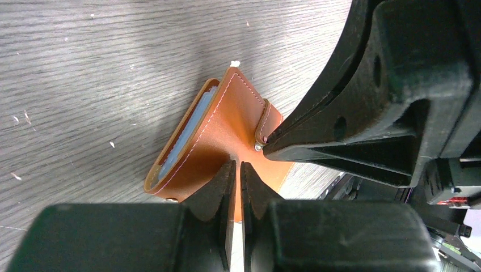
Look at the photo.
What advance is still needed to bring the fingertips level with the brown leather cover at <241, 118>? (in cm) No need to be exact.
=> 2 centimeters
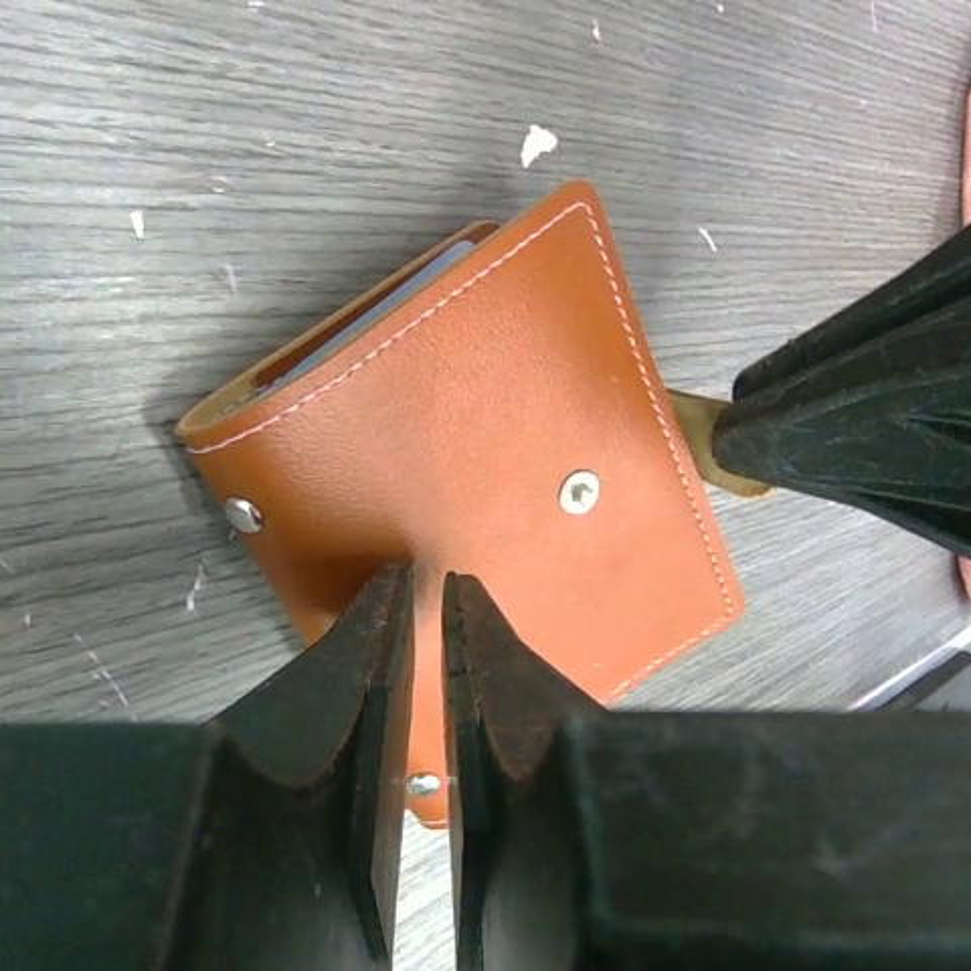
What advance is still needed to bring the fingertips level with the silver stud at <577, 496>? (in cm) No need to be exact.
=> 2 centimeters
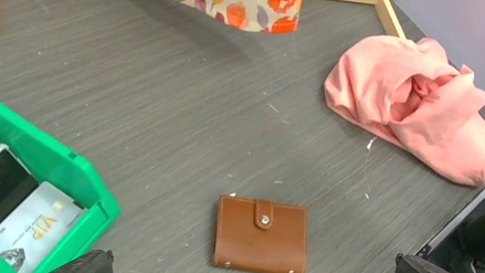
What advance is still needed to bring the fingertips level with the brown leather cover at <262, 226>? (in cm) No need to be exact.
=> 24 centimeters
